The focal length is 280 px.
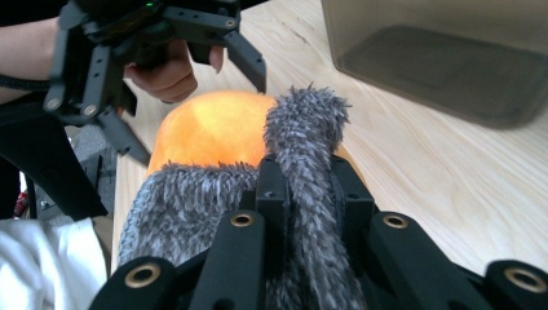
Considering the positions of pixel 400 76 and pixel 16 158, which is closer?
pixel 400 76

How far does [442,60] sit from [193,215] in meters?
0.300

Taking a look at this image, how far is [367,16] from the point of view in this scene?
0.296 m

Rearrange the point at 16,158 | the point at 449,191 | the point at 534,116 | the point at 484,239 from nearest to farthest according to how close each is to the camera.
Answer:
the point at 484,239
the point at 449,191
the point at 534,116
the point at 16,158

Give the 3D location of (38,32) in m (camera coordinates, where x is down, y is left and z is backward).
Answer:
(-0.113, 0.217, -0.257)

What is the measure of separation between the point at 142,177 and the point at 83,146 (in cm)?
155.9

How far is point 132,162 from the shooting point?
0.945ft

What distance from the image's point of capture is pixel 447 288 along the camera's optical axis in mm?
49

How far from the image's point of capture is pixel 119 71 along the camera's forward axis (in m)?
0.189

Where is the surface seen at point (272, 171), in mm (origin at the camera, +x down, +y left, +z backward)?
(5, 1, -83)

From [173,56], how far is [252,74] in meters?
0.081

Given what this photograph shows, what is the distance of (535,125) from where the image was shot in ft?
0.702

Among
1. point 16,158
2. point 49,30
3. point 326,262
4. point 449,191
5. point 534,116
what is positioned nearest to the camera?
point 326,262

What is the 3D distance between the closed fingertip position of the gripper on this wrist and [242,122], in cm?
3.0

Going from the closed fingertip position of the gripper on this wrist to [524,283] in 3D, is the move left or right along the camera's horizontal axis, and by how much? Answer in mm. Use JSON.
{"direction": "right", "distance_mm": 39}

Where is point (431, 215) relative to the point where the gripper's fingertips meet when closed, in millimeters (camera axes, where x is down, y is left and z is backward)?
(33, -96, -73)

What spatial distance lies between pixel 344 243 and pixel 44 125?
45.6cm

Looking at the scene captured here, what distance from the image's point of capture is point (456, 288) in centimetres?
4.9

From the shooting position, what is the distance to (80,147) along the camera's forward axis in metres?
1.525

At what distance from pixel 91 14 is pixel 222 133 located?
14.7cm

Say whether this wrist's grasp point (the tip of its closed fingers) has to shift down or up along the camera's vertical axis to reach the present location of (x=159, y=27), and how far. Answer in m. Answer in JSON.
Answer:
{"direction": "up", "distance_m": 0.094}

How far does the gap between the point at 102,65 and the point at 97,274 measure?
8.85 inches

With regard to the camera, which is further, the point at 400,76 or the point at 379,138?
the point at 400,76

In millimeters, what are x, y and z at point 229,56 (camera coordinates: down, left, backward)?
(-69, 31, -197)

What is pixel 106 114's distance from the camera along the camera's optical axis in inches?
6.62

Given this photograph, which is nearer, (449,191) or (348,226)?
(348,226)

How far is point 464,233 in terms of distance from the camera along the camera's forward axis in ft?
0.568
